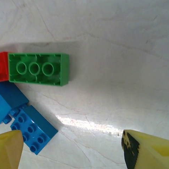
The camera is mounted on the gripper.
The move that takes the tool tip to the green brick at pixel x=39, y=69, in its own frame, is 3.3 cm left, 2.5 cm up and 6.4 cm forward.
